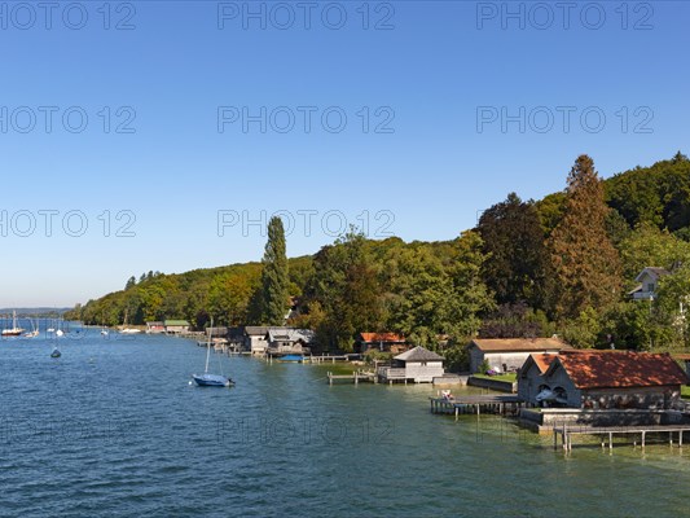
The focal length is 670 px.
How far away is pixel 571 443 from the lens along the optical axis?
43.8 m

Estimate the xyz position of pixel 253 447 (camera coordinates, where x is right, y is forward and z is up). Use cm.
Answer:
(-620, 4502, -1271)

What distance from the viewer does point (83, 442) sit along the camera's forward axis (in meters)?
47.4

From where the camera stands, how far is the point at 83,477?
3802cm

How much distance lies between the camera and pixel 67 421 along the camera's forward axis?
55570 mm

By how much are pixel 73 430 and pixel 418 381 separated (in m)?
38.9

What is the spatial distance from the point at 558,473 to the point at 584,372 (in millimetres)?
15354

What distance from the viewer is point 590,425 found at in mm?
46828

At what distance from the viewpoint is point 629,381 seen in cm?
4980

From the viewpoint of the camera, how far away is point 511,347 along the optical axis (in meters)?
75.6

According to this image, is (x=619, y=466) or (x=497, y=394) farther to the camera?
(x=497, y=394)

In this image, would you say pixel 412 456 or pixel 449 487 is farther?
pixel 412 456

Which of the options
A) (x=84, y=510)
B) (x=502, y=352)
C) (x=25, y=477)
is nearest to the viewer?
(x=84, y=510)

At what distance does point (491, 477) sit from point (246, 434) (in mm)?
19960

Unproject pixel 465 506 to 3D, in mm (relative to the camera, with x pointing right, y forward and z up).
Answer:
(5736, 31816, -11816)

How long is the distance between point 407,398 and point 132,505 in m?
37.3

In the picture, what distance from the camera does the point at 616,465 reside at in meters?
38.6

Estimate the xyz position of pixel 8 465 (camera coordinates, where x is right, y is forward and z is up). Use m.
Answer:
(-20.49, 40.63, -12.58)

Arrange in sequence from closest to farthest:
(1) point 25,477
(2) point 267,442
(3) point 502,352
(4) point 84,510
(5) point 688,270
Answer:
(4) point 84,510, (1) point 25,477, (2) point 267,442, (5) point 688,270, (3) point 502,352

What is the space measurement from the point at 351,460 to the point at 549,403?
1934 cm

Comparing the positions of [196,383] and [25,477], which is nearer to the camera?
[25,477]

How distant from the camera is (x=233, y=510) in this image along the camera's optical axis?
3182cm

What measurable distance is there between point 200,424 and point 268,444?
1045 centimetres
